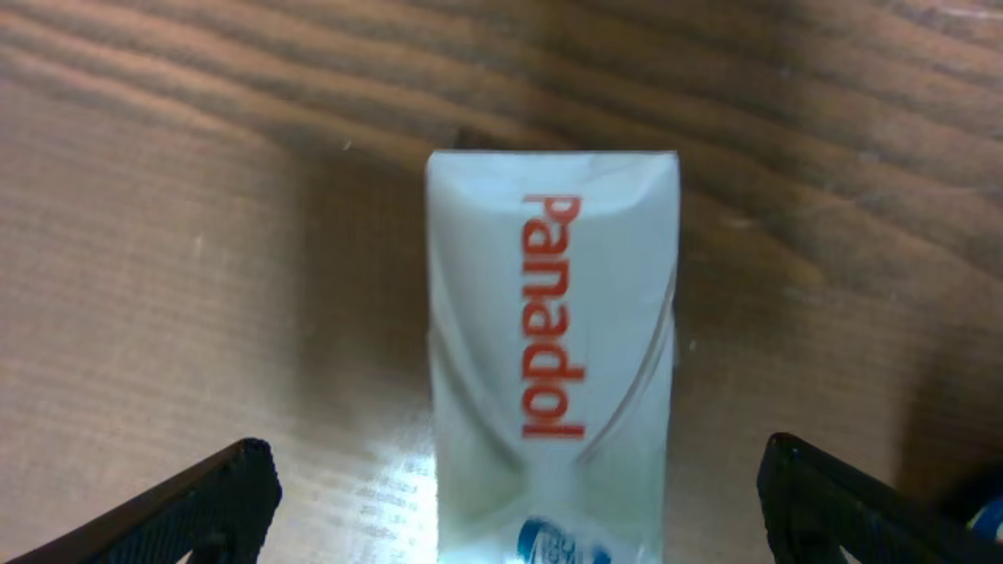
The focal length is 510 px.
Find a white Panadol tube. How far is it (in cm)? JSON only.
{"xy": [555, 221], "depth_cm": 9.4}
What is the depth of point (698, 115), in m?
0.124
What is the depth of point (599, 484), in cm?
9.5
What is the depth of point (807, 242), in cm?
12.5
